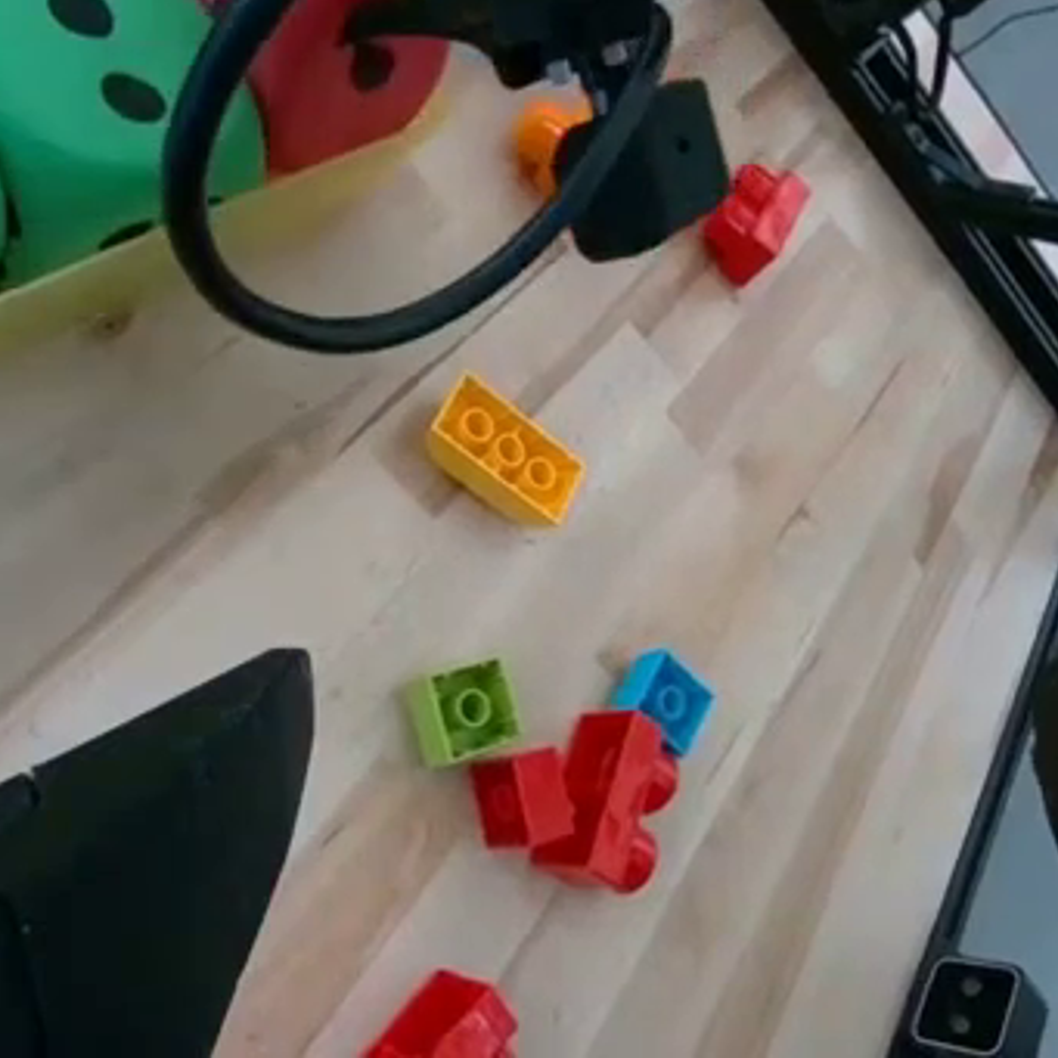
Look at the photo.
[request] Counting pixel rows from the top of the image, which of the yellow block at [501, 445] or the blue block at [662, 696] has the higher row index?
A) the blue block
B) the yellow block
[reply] A)
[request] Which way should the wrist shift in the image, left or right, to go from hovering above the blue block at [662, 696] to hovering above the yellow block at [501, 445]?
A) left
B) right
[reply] A)
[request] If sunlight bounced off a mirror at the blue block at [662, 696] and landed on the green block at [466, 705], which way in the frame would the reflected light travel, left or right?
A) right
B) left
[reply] B)
